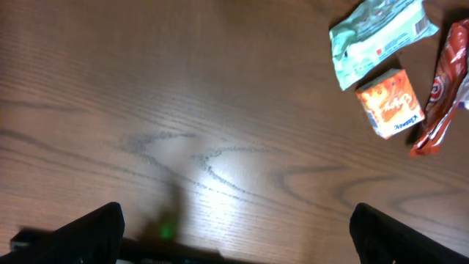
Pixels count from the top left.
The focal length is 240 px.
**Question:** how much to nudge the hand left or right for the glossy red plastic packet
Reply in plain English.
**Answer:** Close to 26.1 centimeters to the right.

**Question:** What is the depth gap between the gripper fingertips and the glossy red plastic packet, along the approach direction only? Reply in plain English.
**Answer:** Around 21.3 centimeters forward.

